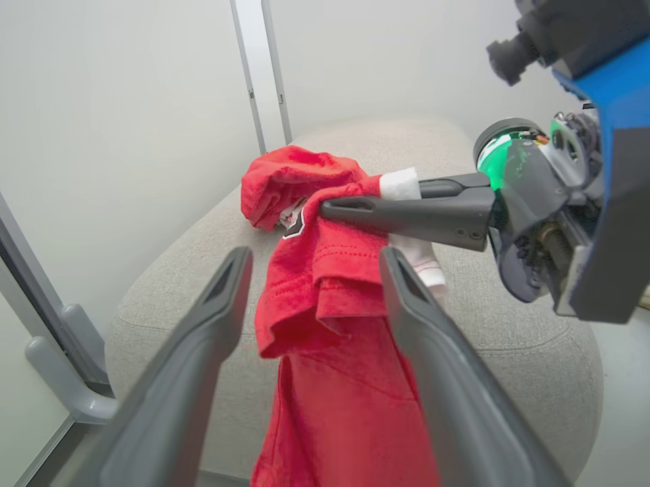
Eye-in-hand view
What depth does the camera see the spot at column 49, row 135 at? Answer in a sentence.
In camera coordinates, the spot at column 49, row 135 has a depth of 55.3cm.

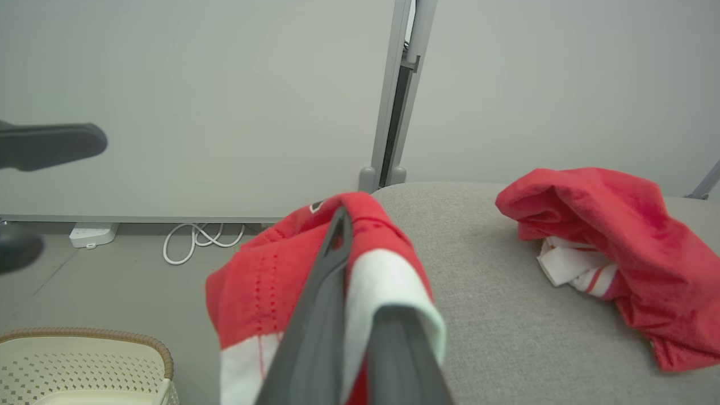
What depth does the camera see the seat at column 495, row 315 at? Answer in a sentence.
In camera coordinates, the seat at column 495, row 315 has a depth of 23.4cm.

